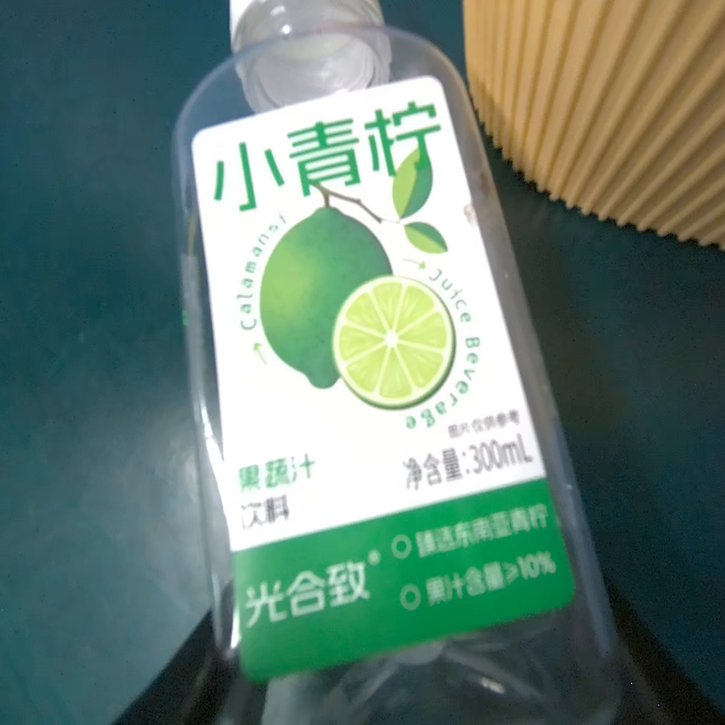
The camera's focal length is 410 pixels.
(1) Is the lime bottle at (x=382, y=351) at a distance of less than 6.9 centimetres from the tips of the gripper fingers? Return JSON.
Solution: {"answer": true}
